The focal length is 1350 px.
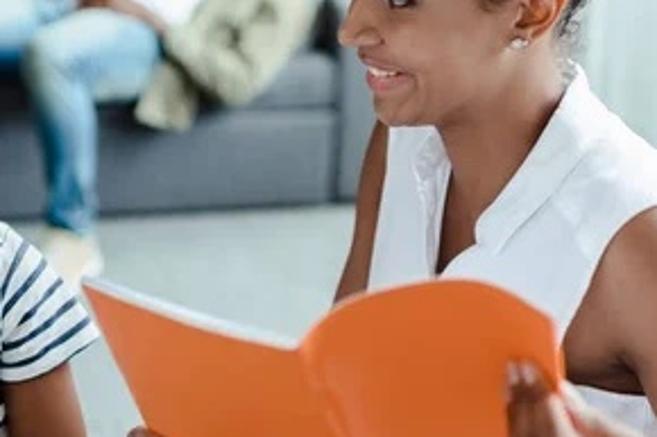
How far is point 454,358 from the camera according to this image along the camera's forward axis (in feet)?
2.43

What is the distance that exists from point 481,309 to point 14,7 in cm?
251

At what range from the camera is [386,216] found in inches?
50.6

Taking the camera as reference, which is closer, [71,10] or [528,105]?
[528,105]

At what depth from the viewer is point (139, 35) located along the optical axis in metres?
2.94

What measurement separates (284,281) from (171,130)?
46cm

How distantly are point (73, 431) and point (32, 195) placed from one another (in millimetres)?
1956

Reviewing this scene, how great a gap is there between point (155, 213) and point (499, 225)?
210cm

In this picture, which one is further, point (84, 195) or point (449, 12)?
point (84, 195)

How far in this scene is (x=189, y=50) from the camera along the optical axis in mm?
2929

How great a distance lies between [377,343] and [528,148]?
0.48 meters

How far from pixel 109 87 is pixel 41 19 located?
0.30 m

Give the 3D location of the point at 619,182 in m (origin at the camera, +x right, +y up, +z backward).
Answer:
(0.22, 0.03, -1.04)

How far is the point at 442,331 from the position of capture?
722mm

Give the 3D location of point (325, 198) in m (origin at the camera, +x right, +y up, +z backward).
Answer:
(-0.01, 0.05, -3.26)

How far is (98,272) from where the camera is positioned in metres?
2.78

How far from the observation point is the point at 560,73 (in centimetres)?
119

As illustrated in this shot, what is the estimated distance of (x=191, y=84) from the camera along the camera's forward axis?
2.99 m

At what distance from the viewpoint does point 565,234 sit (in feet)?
3.48

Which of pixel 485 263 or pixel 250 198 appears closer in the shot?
pixel 485 263

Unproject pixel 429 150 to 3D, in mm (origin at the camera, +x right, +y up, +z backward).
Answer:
(94, 64, -1277)
